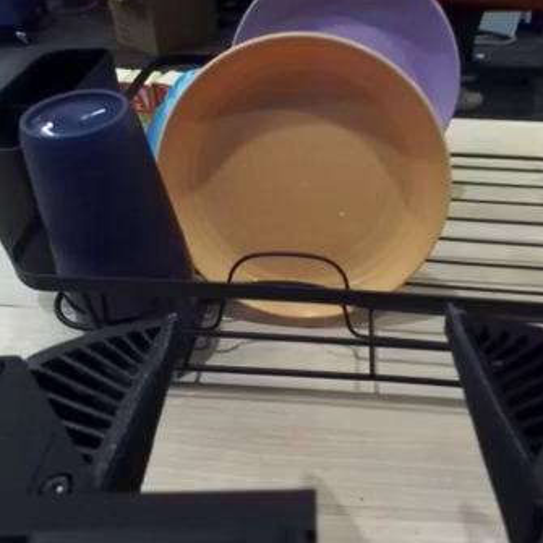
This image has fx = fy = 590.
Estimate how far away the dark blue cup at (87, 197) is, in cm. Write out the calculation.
Actual size ≈ 6.0 cm
Edge pixels: (39, 212), (158, 176)
Apparent size = √((158 − 39)² + (212 − 176)²) = 124 px
Depth = focal length × actual size / apparent size = 590 × 6.0 / 124 = 28.5 cm
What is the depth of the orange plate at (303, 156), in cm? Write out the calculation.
Actual size ≈ 13.2 cm
Edge pixels: (299, 252), (313, 34)
Apparent size = √((313 − 299)² + (252 − 34)²) = 218 px
Depth = focal length × actual size / apparent size = 590 × 13.2 / 218 = 35.7 cm
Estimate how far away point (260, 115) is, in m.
0.353
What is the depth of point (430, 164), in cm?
34.9
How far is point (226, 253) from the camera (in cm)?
38.2
